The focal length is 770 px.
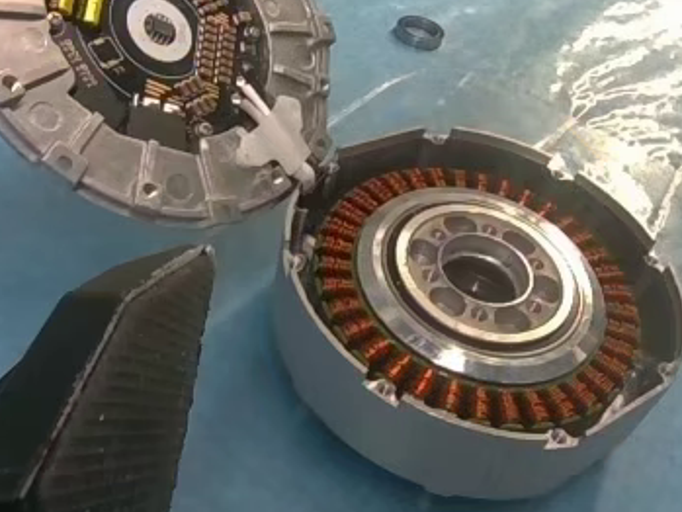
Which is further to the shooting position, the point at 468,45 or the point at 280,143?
the point at 468,45

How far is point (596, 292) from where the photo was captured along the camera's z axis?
0.178 meters

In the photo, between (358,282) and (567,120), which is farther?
(567,120)

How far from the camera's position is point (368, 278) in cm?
16.7

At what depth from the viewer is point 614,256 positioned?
191 mm

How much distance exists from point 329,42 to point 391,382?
3.59 inches

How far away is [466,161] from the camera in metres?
0.204

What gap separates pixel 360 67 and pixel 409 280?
5.46 inches

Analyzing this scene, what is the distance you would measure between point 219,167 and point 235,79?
27mm

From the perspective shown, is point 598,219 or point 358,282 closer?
point 358,282

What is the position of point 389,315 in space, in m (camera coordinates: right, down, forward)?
(0.010, 0.012, 0.162)

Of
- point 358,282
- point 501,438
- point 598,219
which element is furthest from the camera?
point 598,219

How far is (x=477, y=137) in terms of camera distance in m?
0.202

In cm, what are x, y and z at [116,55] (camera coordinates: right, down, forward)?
(-4.7, -4.2, 16.1)

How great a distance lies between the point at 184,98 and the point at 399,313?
0.218 ft

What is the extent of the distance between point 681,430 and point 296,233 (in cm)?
10.9

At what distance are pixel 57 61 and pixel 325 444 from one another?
96mm

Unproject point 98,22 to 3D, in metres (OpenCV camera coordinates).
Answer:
(-0.050, -0.048, 0.159)

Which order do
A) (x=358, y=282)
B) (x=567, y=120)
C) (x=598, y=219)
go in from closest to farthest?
1. (x=358, y=282)
2. (x=598, y=219)
3. (x=567, y=120)

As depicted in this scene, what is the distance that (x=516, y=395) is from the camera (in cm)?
15.5

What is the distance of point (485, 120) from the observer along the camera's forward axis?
27.4 centimetres

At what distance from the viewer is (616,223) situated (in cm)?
19.3

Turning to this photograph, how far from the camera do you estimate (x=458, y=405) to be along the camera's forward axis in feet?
0.499
